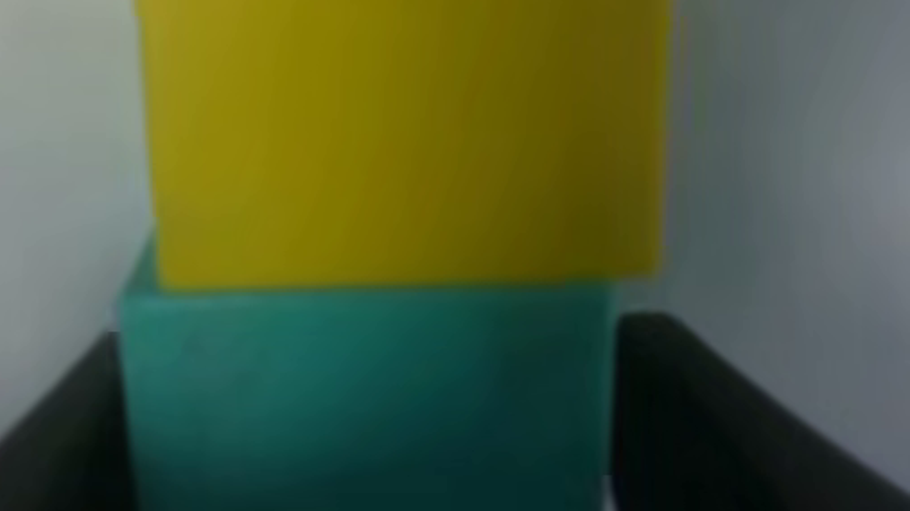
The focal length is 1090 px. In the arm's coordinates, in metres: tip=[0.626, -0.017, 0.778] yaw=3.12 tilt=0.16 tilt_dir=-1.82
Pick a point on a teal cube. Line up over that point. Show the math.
Teal cube: at (318, 411)
Spot straight below the gripper: (362, 375)
Gap right in the image ≈ -0.006 m
Gap up in the image ≈ 0.008 m (as if seen from straight overhead; perspective puts the point's pixel below the landing spot)
Image right, in the arm's axes = (cos(yaw), sin(yaw)) = (cos(3.12), sin(3.12)) = (-1.000, 0.022)
Image up, in the arm's axes = (-sin(yaw), cos(yaw)) = (-0.022, -1.000)
Move = gap right × image right + gap up × image up = -0.006 × (-1.000, 0.022) + 0.008 × (-0.022, -1.000) = (0.006, -0.008) m
Goal = tip + move = (0.626, -0.017) + (0.006, -0.008) = (0.632, -0.025) m
Distance to move = √(0.006² + (-0.008)²) = 0.010 m
Lined up before moving (within 0.02 m)? 0.010 < 0.02, so yes
